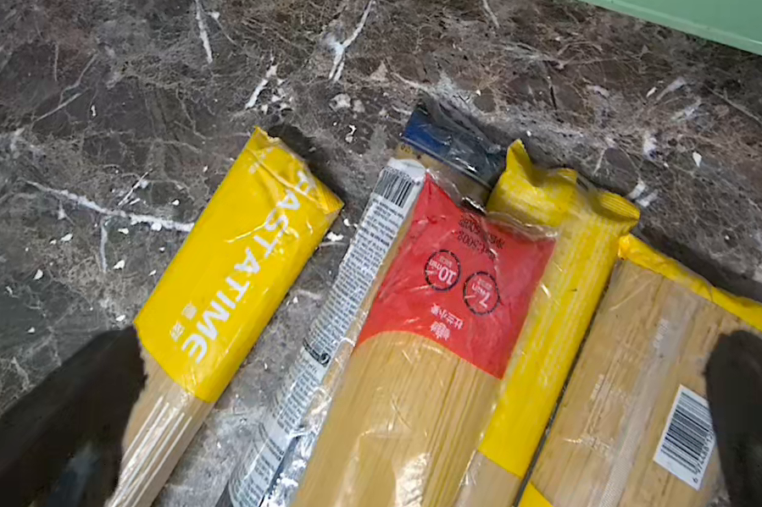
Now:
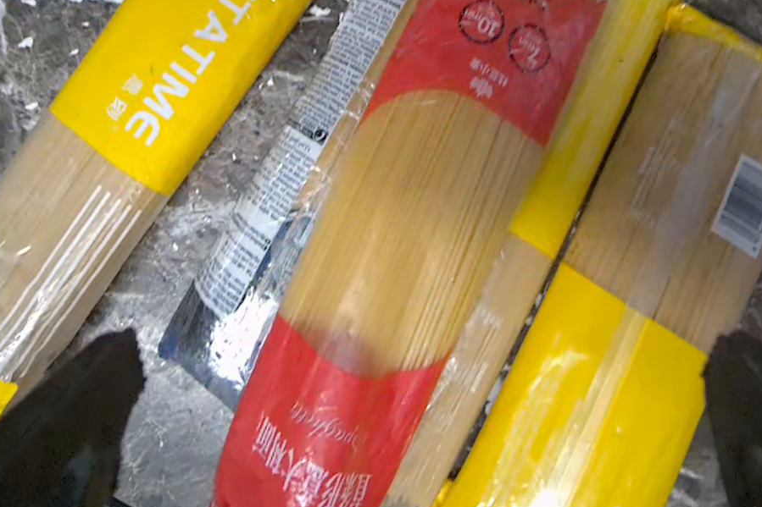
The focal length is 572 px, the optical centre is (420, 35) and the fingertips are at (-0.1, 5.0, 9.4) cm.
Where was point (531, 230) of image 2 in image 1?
[498, 451]
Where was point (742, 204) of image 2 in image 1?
[683, 435]
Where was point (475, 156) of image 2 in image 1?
[437, 390]
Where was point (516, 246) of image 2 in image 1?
[484, 466]
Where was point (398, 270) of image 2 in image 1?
[372, 495]
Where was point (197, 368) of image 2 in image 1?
out of view
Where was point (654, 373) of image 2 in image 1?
out of view
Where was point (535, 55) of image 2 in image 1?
[486, 299]
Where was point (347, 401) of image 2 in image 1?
out of view
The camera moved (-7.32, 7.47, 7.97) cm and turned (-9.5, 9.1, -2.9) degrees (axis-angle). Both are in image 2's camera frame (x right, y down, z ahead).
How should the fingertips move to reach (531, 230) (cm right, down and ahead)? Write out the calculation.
Match in image 1: (498, 451)
Lens distortion: small
Without the rotation = (498, 451) rotated by (9.5, -9.1, 2.9) degrees = (387, 319)
Disparity in x = 387 − 531 = -144 px
Pixels from centre = 387 − 420 = -33 px
Depth = (focal length × move right − pixels from centre × move ahead) / disparity = (572 × (-7.32) − (-33) × 7.97) / (-144) = (-4187.04 − (-263.01)) / (-144) = -3924.03 / (-144) = 27.3 cm
Right of the camera ≈ 5.3 cm
Down from the camera ≈ 8.7 cm
From the fingertips = (right, down, depth) − fingertips = (5.3, 8.7, 27.3) − (-0.1, 5.0, 9.4) = (5.4, 3.7, 17.9) cm
If I closed now, would that point be between the fingertips? no
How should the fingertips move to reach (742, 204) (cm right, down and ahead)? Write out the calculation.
Match in image 1: (683, 435)
Lens distortion: small
Without the rotation = (683, 435) rotated by (9.5, -9.1, 2.9) degrees = (546, 300)
Disparity in x = 546 − 742 = -196 px
Pixels from centre = 546 − 420 = 126 px
Depth = (focal length × move right − pixels from centre × move ahead) / disparity = (572 × (-7.32) − 126 × 7.97) / (-196) = (-4187.04 − 1004.22) / (-196) = -5191.26 / (-196) = 26.5 cm
Right of the camera ≈ 15.0 cm
Down from the camera ≈ 7.3 cm
From the fingertips = (right, down, depth) − fingertips = (15.0, 7.3, 26.5) − (-0.1, 5.0, 9.4) = (15.1, 2.3, 17.1) cm
If I closed now, would that point be between the fingertips? no
